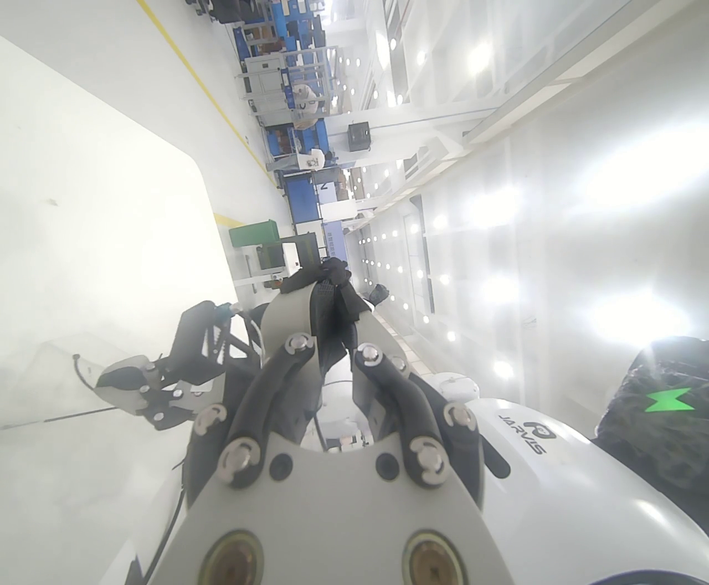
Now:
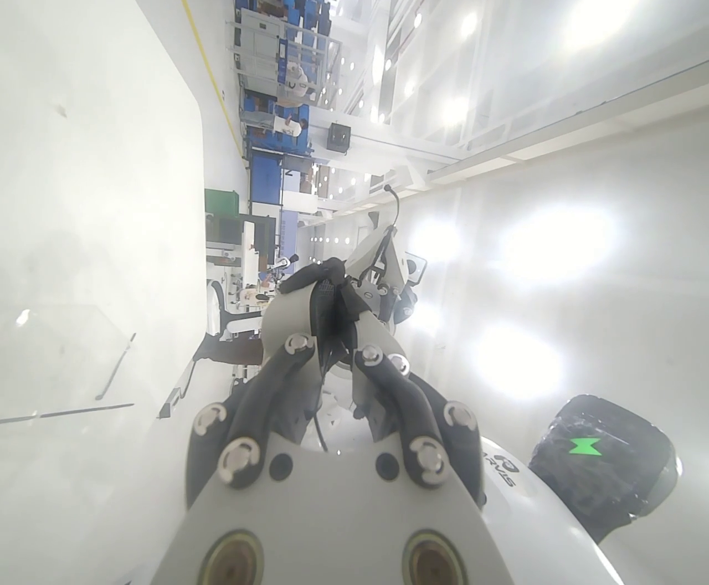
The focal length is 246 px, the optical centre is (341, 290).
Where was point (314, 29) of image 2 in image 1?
[311, 45]
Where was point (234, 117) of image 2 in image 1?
[261, 155]
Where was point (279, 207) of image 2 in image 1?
[320, 221]
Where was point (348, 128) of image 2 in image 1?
[365, 124]
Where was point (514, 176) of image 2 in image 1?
[575, 100]
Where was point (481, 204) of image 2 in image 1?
[537, 147]
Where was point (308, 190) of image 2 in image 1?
[345, 197]
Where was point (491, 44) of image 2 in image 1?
out of view
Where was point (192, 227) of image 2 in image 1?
[212, 258]
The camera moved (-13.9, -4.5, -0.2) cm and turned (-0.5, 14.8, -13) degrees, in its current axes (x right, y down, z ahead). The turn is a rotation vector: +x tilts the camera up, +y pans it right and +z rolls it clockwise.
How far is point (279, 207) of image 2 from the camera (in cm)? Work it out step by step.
Match in image 1: (320, 221)
Lens distortion: small
With the camera's turn undone = (320, 221) rotated by (0.5, -14.8, 13) degrees = (271, 205)
Disparity in x = 271 − 279 = -8 px, too small to triangulate
Estimated depth ≈ 572.5 cm
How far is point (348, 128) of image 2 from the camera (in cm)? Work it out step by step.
Match in image 1: (365, 124)
Lens distortion: small
With the camera's turn undone = (365, 124) rotated by (0.5, -14.8, 13) degrees = (339, 125)
Disparity in x = 339 − 348 = -9 px, too small to triangulate
Estimated depth ≈ 408.7 cm
